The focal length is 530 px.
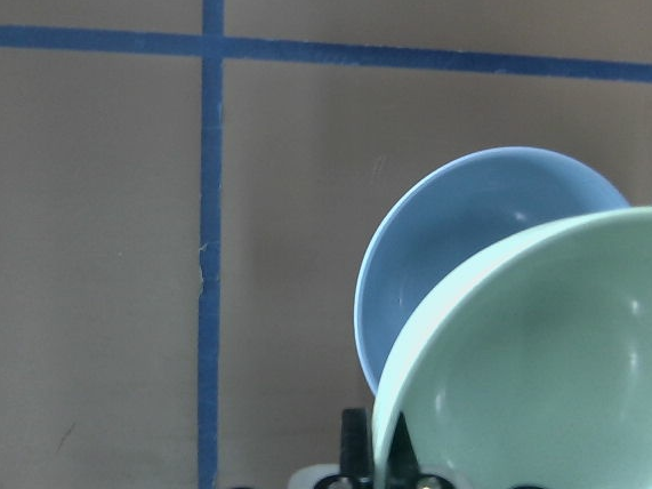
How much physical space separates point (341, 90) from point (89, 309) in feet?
0.531

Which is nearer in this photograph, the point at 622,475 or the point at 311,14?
the point at 622,475

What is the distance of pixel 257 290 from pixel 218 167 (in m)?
0.063

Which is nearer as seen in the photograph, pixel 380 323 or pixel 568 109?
pixel 380 323

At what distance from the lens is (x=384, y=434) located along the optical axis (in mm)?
136

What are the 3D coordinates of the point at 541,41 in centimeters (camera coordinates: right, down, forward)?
(11.0, -10.3, 27.0)

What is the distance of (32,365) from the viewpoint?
10.05 inches

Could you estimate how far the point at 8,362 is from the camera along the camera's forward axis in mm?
254

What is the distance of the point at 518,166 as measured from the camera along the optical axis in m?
0.229

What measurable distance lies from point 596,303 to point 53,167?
235 millimetres

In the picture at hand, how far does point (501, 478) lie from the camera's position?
0.180 metres

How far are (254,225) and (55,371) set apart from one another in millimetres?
120

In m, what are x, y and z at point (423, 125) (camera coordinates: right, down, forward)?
(0.049, -0.060, 0.266)

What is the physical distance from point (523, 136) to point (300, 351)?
0.522ft

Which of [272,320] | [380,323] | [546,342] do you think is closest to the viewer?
[546,342]

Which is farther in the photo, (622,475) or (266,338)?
(266,338)

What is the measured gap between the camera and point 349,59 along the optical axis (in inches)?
10.22

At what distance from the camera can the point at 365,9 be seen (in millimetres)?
258

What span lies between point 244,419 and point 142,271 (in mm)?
91

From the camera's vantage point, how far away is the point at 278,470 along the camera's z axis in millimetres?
275

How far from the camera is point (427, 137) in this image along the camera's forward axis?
26.7cm

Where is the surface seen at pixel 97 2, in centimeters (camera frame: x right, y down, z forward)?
(-10.4, -11.0, 24.4)

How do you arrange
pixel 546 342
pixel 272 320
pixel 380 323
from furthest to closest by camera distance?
pixel 272 320 → pixel 380 323 → pixel 546 342
